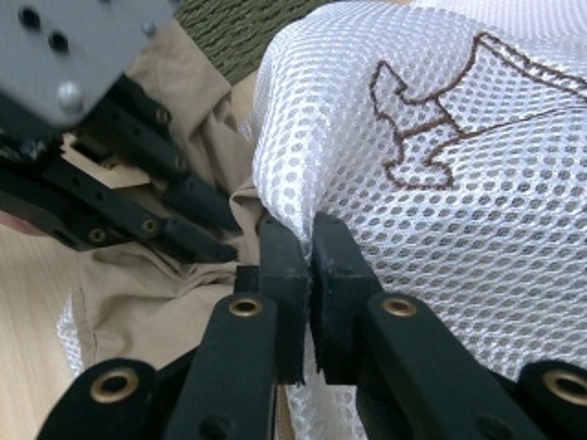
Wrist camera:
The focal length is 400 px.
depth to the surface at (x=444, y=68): 17cm
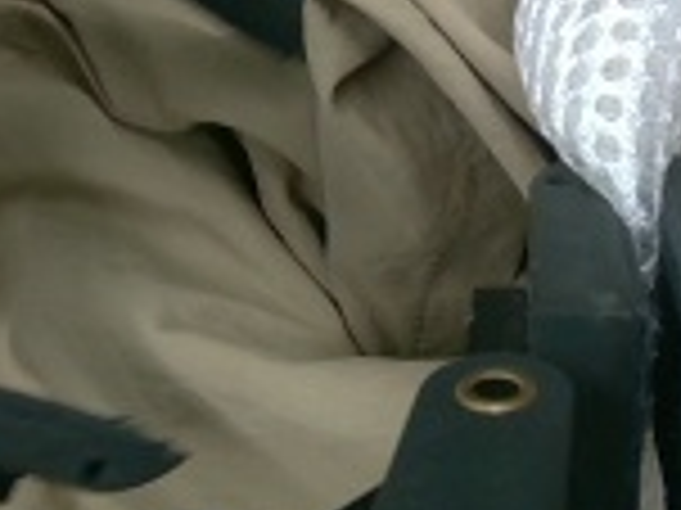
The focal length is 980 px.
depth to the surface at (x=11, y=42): 24cm
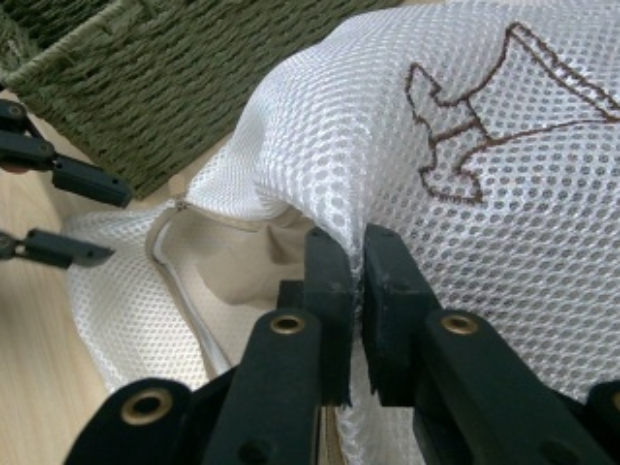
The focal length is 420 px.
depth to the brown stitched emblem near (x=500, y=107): 16cm
